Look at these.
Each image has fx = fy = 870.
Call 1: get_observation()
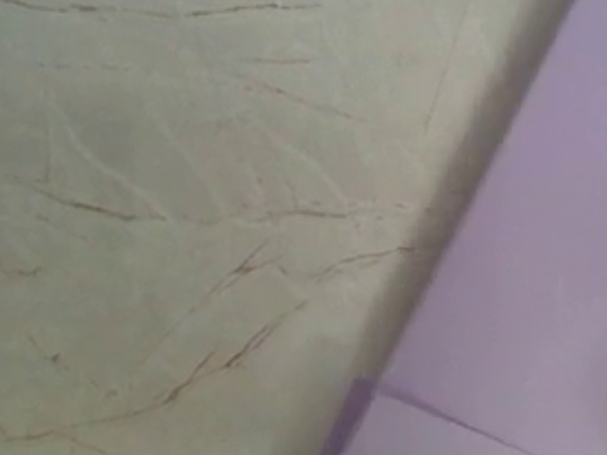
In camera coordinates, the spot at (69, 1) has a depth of 0.105 m.
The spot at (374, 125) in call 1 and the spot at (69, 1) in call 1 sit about 0.040 m from each other.
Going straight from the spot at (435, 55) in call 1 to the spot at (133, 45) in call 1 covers 0.040 m.
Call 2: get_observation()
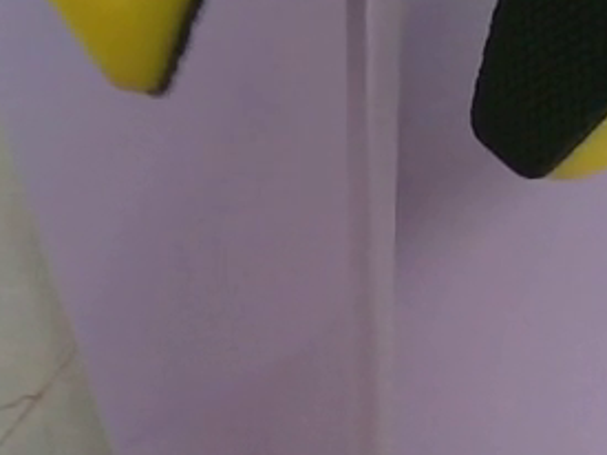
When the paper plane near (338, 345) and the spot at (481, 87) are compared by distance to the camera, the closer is the spot at (481, 87).
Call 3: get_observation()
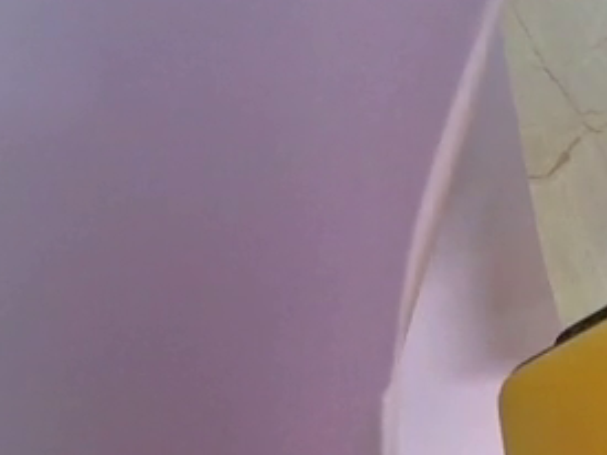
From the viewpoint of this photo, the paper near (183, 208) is 0.104 m away.
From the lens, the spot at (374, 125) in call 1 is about 0.117 m away.
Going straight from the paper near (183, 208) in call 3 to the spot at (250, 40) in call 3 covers 0.026 m.
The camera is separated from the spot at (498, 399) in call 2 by 0.127 m.
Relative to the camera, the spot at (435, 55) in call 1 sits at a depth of 0.120 m.
